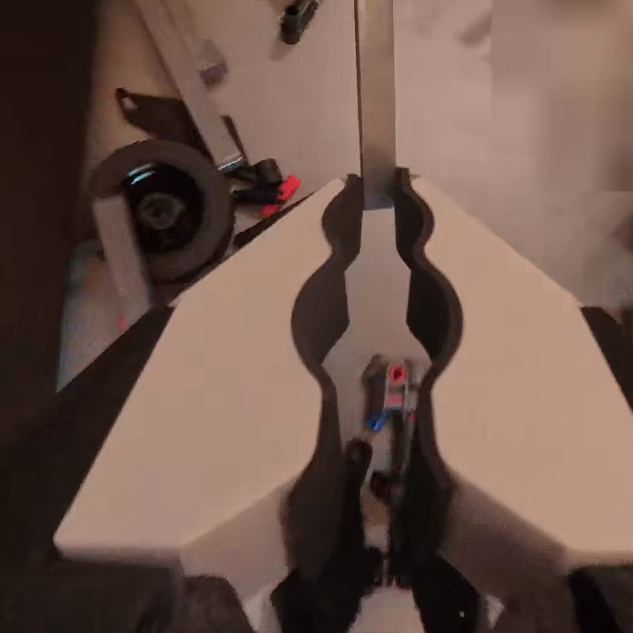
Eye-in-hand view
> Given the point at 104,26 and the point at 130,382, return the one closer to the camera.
The point at 130,382
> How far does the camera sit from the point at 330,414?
8.0 centimetres
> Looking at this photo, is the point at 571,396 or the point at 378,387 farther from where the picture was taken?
The point at 378,387
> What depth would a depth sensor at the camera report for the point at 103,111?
21.0 centimetres
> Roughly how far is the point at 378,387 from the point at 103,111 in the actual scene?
12.4 centimetres
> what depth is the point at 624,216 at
21.5 centimetres
